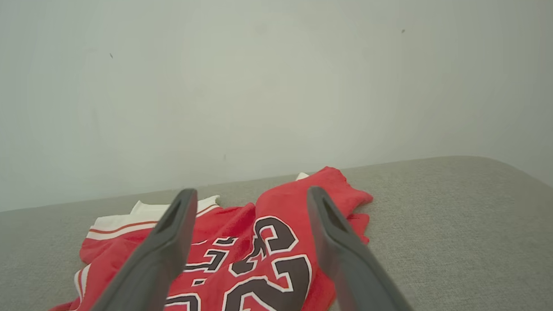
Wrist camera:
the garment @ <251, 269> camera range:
0.217 m
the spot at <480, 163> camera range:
0.447 m
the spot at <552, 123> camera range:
0.591 m
